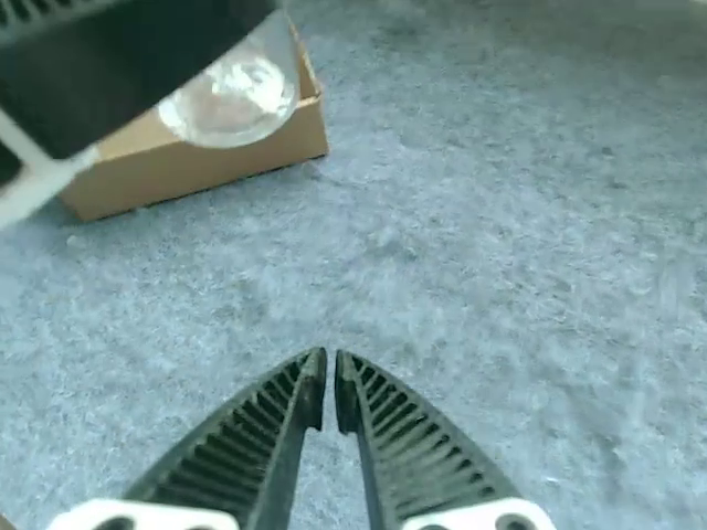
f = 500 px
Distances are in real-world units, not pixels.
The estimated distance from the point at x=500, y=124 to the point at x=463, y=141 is 2.8 centimeters.
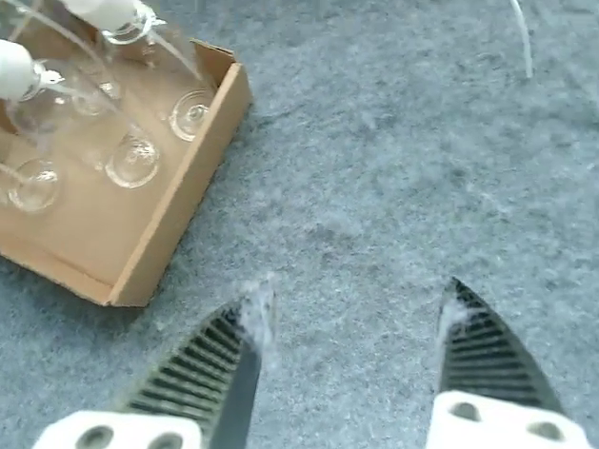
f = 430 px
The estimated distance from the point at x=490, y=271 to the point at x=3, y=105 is 32.5 centimeters.
